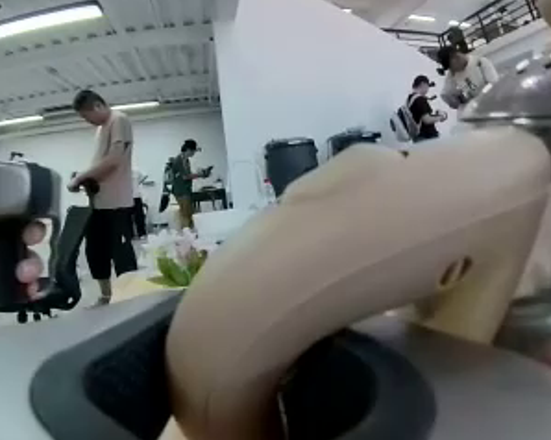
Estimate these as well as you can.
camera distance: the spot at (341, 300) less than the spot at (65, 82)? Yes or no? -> yes
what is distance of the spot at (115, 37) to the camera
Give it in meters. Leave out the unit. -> 2.51
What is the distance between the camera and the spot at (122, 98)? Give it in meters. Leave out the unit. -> 4.15
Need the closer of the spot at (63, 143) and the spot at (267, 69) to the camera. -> spot at (267, 69)
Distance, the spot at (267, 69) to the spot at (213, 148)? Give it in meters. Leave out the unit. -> 2.53
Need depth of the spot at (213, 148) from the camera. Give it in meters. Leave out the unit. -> 5.25
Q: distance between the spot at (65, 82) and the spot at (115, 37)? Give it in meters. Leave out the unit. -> 1.69
